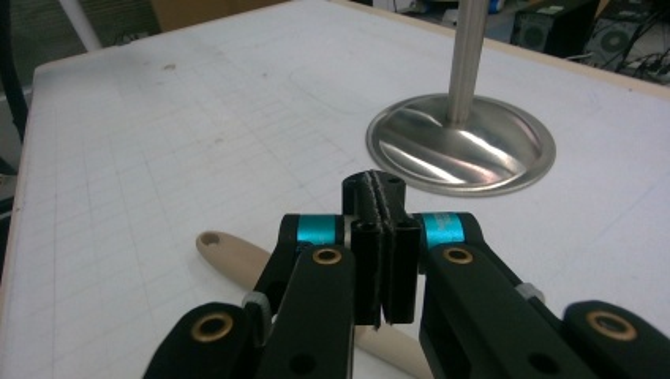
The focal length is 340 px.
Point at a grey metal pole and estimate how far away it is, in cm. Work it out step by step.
Location: (462, 82)
Opposite edges: (452, 61), (477, 65)
Size in pixels = √((477 - 452)² + (65 - 61)²) = 25 px
Real size ≈ 1.7 cm
Distance = focal length · real size / size in pixels = 340 · 1.7 / 25 = 23.1 cm
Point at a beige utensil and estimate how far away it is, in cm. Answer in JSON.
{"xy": [236, 256], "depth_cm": 19.3}
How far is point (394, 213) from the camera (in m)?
0.08
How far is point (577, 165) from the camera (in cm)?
24.7
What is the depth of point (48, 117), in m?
0.39
